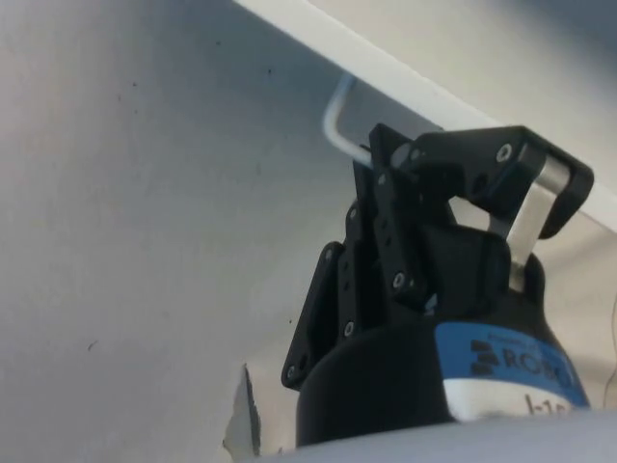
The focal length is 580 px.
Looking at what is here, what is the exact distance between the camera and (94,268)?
55.6 cm

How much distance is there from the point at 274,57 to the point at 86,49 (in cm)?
15.2

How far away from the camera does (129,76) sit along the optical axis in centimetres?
49.1

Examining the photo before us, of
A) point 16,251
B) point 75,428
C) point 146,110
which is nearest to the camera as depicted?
point 146,110

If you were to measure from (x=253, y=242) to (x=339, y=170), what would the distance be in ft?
0.355

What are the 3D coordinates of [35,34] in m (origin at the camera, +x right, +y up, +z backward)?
(-0.220, 0.165, -0.471)

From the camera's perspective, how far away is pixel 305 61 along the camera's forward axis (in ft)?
1.643

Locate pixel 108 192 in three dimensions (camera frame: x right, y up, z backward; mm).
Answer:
(-181, 44, -528)

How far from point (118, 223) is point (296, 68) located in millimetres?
214

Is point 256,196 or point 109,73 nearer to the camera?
point 109,73

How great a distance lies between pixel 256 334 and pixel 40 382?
0.733ft

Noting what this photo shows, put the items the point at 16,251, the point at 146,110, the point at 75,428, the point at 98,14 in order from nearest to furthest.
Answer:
the point at 98,14
the point at 146,110
the point at 16,251
the point at 75,428

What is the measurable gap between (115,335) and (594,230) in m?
0.488

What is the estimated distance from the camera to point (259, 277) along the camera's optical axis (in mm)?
577

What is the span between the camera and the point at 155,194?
533 millimetres

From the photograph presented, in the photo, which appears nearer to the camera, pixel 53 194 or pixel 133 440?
pixel 53 194

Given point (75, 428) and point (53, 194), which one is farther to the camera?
point (75, 428)

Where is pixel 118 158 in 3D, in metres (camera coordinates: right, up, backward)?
(-0.169, 0.073, -0.517)

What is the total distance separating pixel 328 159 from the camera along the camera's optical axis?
1.761 feet

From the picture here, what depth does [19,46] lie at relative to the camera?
1.553 ft

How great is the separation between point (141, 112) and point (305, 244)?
191 mm

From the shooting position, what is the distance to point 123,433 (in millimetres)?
636

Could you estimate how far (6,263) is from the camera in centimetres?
54.5
